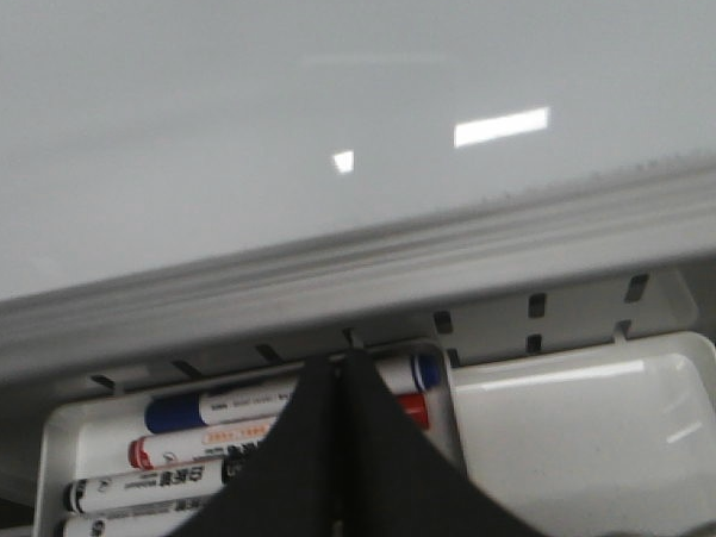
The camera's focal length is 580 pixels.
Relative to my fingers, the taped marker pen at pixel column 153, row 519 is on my left.
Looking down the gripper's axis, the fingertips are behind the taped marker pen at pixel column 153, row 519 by 10.6 centimetres.
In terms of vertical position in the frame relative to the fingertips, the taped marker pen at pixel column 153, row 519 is further down.
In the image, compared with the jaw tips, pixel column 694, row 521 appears lower.
